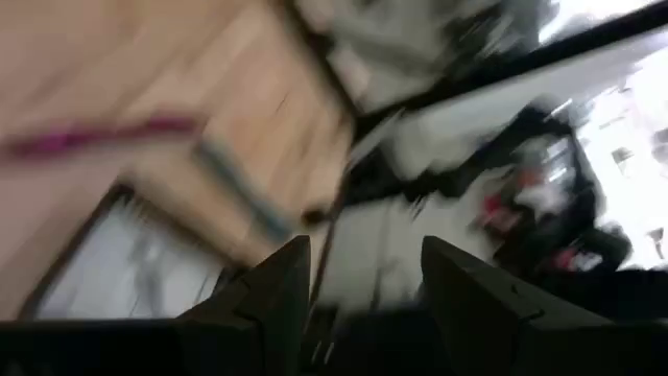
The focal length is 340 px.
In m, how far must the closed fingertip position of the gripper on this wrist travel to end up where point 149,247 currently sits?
0.233

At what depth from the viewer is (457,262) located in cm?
8.3

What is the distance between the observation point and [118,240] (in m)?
0.254

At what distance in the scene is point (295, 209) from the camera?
18.16 inches

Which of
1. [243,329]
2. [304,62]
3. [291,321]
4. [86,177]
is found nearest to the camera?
[243,329]

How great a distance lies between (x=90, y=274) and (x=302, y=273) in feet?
0.716

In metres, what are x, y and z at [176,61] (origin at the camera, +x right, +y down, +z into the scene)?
(-0.164, -0.133, 0.343)

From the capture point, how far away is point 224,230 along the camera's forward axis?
35.3 centimetres

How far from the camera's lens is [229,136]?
38.5 cm

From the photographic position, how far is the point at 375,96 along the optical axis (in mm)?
696

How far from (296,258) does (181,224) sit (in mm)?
259

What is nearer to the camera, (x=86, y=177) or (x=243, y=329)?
(x=243, y=329)

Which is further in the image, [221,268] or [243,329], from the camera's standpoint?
[221,268]

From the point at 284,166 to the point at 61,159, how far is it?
0.826 feet

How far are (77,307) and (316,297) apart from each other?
0.291 meters

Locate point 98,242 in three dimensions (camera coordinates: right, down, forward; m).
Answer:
(-0.172, 0.037, 0.241)

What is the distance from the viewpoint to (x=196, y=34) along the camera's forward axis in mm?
372

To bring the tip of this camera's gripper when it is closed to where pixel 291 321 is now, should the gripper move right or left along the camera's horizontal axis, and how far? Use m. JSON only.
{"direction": "left", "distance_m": 0.021}

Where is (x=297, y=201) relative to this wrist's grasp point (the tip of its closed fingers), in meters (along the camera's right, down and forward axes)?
(-0.064, -0.005, 0.360)

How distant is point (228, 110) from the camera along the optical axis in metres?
0.391

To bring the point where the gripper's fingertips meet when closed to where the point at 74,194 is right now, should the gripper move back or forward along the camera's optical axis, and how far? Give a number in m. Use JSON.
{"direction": "forward", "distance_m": 0.133}

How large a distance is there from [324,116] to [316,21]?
176mm

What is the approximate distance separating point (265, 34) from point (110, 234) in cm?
34.7

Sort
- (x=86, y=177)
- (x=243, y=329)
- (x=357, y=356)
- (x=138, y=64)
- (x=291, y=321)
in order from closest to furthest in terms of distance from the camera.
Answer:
1. (x=243, y=329)
2. (x=291, y=321)
3. (x=86, y=177)
4. (x=138, y=64)
5. (x=357, y=356)

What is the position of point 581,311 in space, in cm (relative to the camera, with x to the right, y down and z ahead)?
(4.5, 2.2, 6.2)

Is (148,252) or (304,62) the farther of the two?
(304,62)

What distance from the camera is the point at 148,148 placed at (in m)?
0.299
